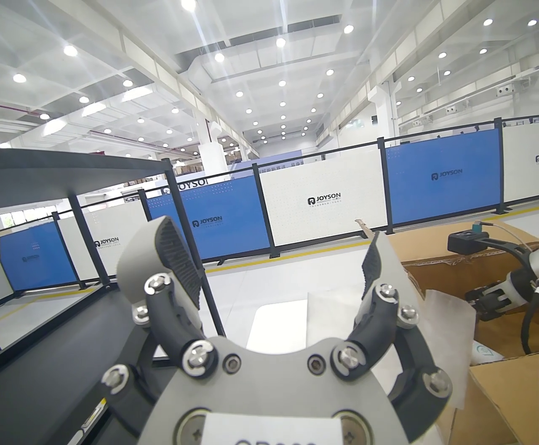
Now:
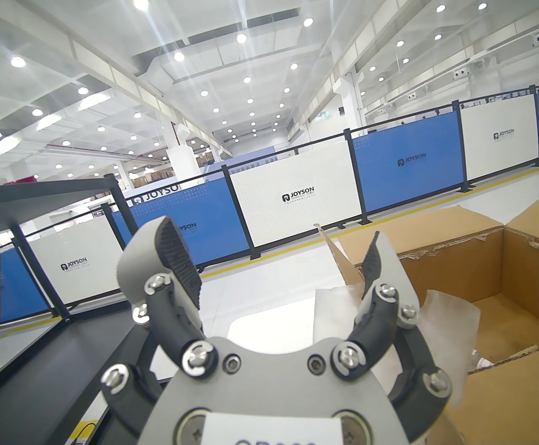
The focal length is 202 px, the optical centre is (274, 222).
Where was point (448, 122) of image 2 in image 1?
[488, 140]
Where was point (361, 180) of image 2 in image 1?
[390, 190]
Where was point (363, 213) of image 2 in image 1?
[389, 225]
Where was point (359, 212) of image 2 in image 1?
[385, 223]
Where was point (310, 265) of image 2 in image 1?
[329, 270]
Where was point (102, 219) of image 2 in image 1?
[133, 204]
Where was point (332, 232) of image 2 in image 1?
[355, 241]
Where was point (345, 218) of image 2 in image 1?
[370, 228]
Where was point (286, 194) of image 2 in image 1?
[312, 197]
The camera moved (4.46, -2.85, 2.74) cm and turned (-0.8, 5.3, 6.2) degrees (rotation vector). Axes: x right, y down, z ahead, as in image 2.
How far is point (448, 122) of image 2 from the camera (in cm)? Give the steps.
Match in image 1: (488, 140)
Lens distortion: too large to triangulate
Estimated depth ~ 237.5 cm
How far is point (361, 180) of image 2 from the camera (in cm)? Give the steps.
Match in image 1: (390, 190)
Lens distortion: small
With the camera's turn undone = (390, 190) rotated by (0.8, -5.3, -6.2) degrees = (363, 178)
Disparity in x = 363 - 361 = 2 px, too small to triangulate
Estimated depth ~ 245.8 cm
